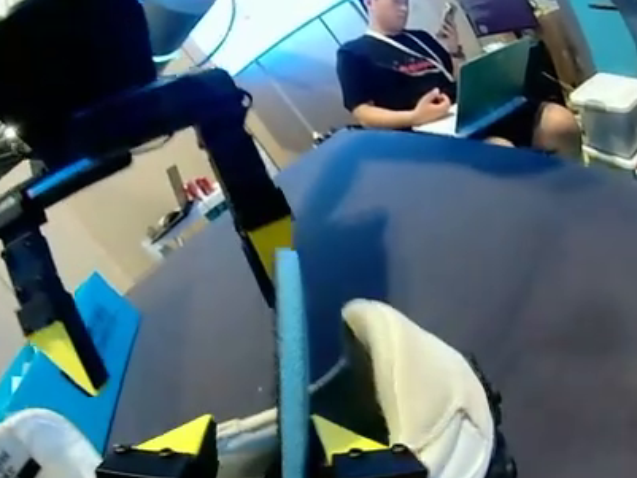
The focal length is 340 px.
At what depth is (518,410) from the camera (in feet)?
0.481

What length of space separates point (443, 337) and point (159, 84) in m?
0.227

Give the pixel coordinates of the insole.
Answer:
(291, 345)

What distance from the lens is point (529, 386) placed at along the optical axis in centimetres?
15.4

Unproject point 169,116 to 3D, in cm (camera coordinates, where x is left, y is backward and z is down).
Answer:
(5.9, -12.4, -5.3)

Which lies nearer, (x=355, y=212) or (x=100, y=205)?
(x=355, y=212)

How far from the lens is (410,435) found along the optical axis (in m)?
0.080

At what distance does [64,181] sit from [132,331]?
0.526 m

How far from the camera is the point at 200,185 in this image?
5.515 feet

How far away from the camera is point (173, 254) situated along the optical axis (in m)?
0.859

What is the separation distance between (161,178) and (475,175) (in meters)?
2.211

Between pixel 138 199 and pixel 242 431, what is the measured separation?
243.0 cm

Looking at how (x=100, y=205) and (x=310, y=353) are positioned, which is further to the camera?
(x=100, y=205)

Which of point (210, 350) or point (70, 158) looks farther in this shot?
point (210, 350)

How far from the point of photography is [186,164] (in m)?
2.127

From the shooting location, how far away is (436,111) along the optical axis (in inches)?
39.75

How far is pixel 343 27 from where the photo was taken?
5.125 feet

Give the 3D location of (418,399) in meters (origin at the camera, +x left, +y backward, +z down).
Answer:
(-0.030, -0.084, 0.043)
